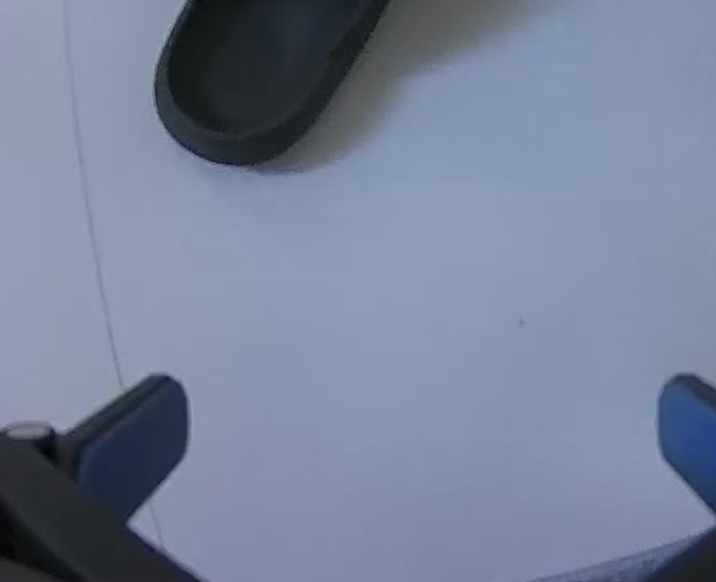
The range from the camera to pixel column 505, row 92 is 17.0 inches.
Pixel column 505, row 92 lies at a distance from pixel column 156, row 299 of about 9.0 inches.
The segment joining pixel column 105, row 354 and pixel column 642, row 31 has a length of 14.6 inches.
From the look of it, pixel column 682, row 160 is 17.3 inches from the camera.
Pixel column 105, row 354 is at a depth of 15.9 inches.
The depth of pixel column 186, row 350 is 16.1 inches.
Relative to the camera, pixel column 642, row 31 sits at a depth of 17.4 inches.
The estimated depth of pixel column 180, row 245 from the camera is 16.2 inches.
